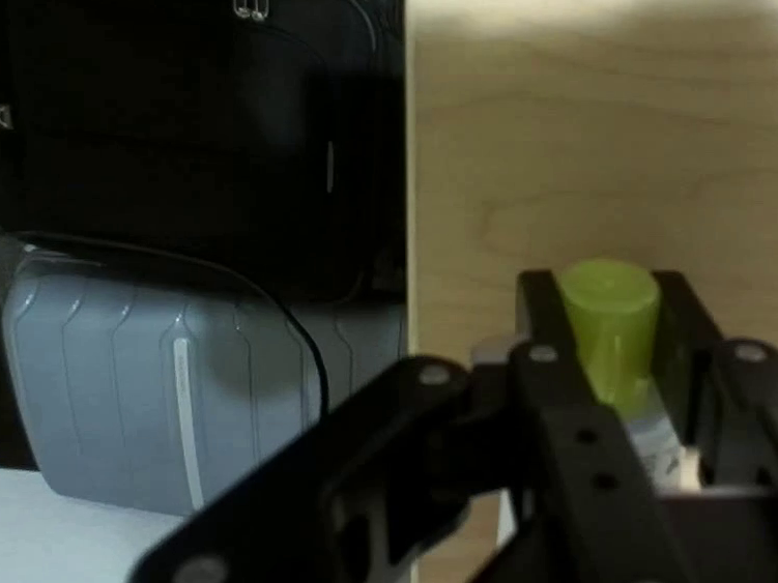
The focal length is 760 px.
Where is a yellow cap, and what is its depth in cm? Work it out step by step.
Position in the image: (610, 288)
Opposite edges: (600, 259), (643, 409)
Apparent span = √((643 − 600)² + (409 − 259)²) = 156 px
Physical span ≈ 3.4 cm
Distance = focal length × physical span ÷ apparent span = 760 × 3.4 ÷ 156 = 16.6 cm
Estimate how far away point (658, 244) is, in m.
0.18
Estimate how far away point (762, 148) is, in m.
0.17
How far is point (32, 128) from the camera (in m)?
0.77
